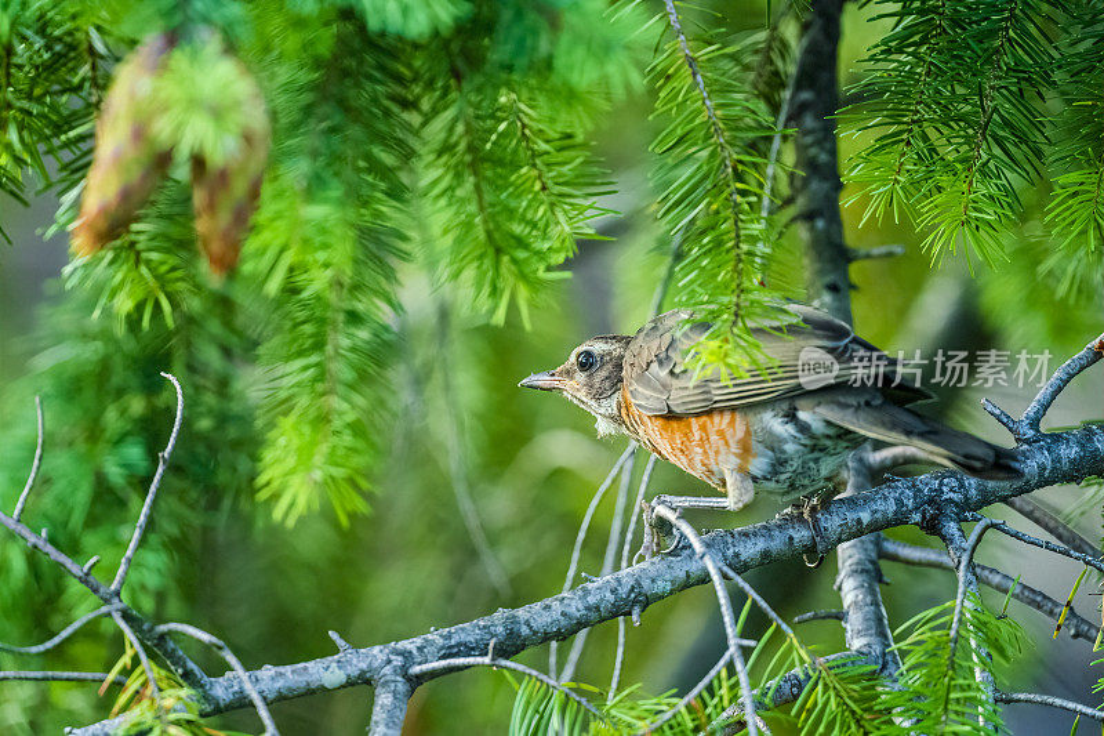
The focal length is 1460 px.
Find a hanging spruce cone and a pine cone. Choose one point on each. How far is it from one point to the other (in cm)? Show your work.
Hanging spruce cone: at (231, 187), depth ≈ 48.8 cm
Pine cone: at (124, 151), depth ≈ 47.9 cm
Difference in the image plane ≈ 3.4 cm
Depth difference = 48.8 - 47.9 = 0.9 cm
Straight-line distance = sqrt(difference in the image plane^2 + depth difference^2) = sqrt(3.4^2 + 0.9^2) = 3.5 cm
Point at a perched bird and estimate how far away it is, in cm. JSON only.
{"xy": [762, 408], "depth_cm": 65.3}
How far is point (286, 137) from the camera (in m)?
0.564
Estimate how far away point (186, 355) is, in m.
0.666
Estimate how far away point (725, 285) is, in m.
0.516
